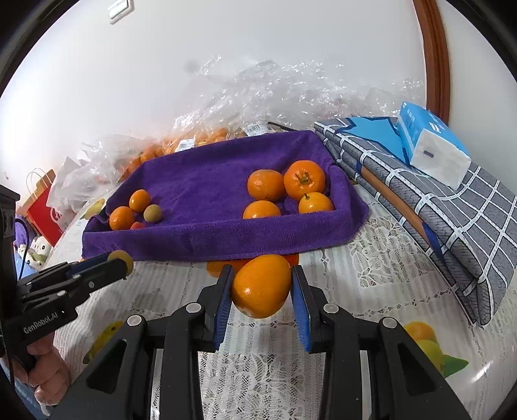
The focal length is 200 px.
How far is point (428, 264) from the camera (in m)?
0.127
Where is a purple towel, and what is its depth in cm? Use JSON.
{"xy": [200, 190], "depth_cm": 27.1}
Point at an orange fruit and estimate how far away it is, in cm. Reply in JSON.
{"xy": [261, 288], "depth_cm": 9.7}
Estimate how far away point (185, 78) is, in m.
0.372
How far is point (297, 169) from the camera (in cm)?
18.7
